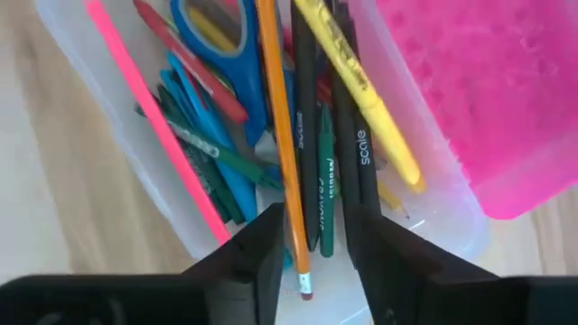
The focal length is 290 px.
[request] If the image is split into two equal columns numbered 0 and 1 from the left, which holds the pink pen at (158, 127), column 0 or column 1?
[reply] column 0
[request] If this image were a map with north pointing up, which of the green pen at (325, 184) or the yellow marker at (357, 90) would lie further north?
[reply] the yellow marker
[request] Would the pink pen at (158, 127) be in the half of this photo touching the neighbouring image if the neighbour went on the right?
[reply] no
